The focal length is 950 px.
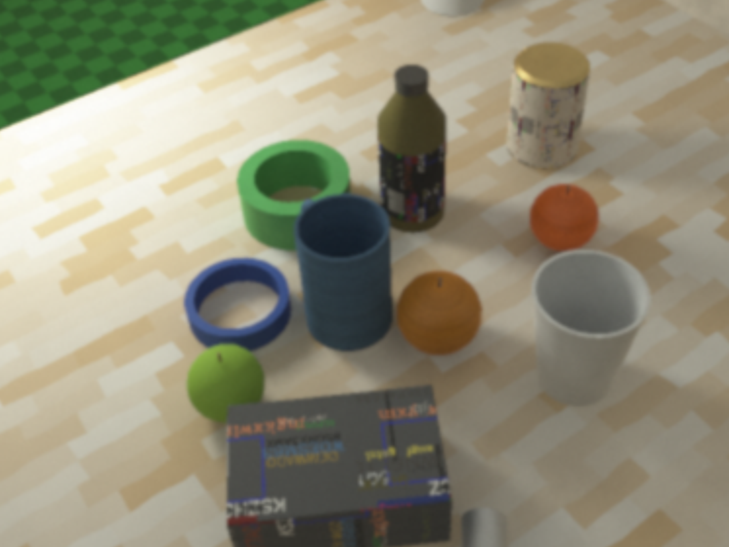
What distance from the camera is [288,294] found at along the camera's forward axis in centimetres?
84.0

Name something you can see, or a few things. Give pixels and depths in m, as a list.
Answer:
- mug [344, 286]: 0.761 m
- bottle [413, 153]: 0.844 m
- cup [589, 307]: 0.781 m

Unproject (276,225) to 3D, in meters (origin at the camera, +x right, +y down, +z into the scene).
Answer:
(-0.082, -0.045, 0.886)

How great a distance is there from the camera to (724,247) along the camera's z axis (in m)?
0.888

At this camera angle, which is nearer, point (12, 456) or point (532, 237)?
point (12, 456)

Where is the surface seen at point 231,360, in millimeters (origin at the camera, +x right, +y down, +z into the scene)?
(-105, 68, 751)

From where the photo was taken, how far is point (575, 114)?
92.5 centimetres

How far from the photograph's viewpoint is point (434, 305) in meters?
0.771

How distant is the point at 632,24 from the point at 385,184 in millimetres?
454

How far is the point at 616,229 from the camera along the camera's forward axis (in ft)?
2.984

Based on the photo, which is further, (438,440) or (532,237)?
(532,237)

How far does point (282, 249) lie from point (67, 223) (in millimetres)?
223

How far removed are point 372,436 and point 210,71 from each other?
58.4 centimetres

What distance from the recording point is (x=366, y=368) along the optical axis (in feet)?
2.660

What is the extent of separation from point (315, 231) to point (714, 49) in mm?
585

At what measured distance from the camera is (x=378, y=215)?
0.786 meters

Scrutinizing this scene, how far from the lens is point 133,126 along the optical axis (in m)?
1.051
